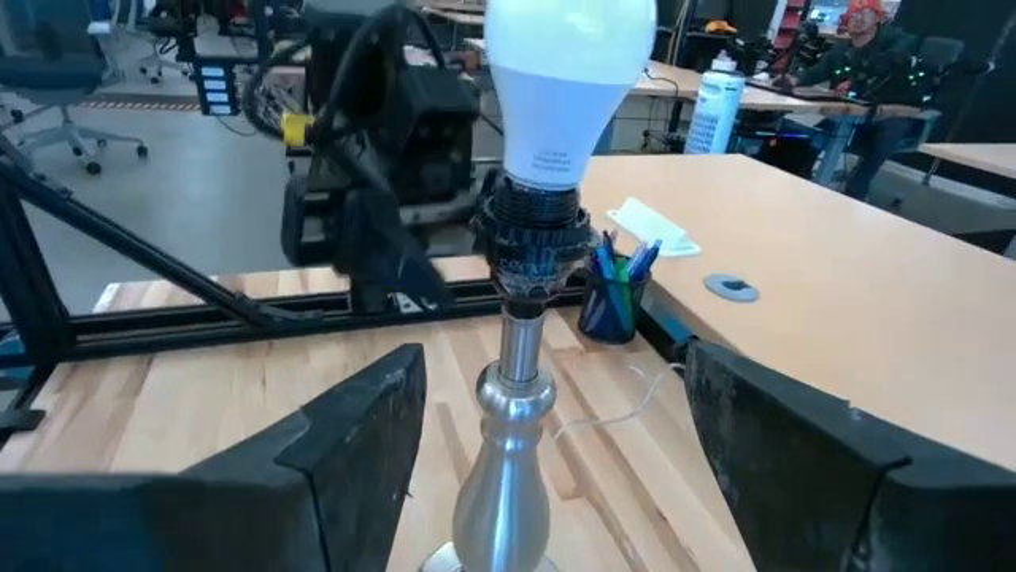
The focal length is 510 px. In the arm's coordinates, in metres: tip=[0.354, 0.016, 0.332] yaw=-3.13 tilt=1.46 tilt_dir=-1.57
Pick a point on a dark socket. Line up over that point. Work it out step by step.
Dark socket: pixel (532, 239)
Going straight down, the gripper lands: below the picture
Offset right in the picture ≈ 0.000 m
Offset up in the picture ≈ 0.090 m
Picture right, in the arm's axes = (cos(yaw), sin(yaw)) = (cos(-3.13), sin(-3.13)) = (-1.000, -0.012)
Picture up, in the arm's axes = (-sin(yaw), cos(yaw)) = (0.012, -1.000)
Move = offset right * picture right + offset up * picture up = 0.000 * (-1.000, -0.012) + 0.090 * (0.012, -1.000) = (0.001, -0.090) m
New position = tip + move = (0.354, 0.016) + (0.001, -0.090) = (0.355, -0.074) m
Length of the move = sqrt(0.001^2 + (-0.090)^2) = 0.090 m
Already lined up (within 0.02 m)? 0.090 >= 0.02, so no
